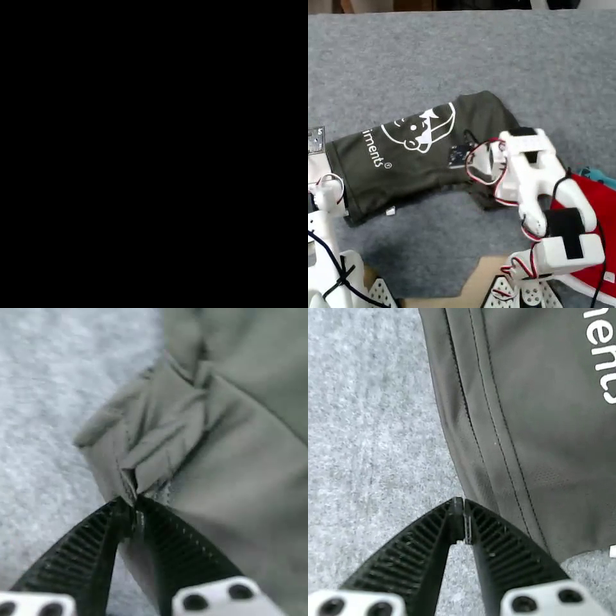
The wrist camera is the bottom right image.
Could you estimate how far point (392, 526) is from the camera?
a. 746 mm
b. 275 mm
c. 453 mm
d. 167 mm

d.

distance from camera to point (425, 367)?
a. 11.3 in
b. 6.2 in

b.

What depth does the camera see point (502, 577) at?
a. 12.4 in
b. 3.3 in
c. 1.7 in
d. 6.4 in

b.

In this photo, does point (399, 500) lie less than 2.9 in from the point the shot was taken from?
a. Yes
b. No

b.

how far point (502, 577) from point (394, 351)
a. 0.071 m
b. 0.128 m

b.

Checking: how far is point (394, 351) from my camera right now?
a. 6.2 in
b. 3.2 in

a.

